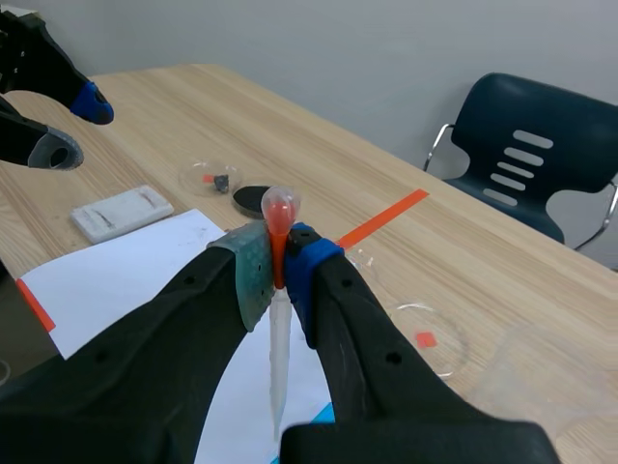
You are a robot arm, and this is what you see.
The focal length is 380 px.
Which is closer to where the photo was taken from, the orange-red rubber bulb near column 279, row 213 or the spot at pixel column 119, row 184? the orange-red rubber bulb near column 279, row 213
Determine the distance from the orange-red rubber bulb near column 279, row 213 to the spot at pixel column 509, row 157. 123.3 cm
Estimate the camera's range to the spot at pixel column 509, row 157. 116.2 cm
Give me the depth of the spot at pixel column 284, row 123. 75.3 cm
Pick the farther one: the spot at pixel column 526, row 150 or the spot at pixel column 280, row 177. the spot at pixel column 526, row 150
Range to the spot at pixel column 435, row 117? 121.7 cm
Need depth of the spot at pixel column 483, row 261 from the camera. 52.5 cm
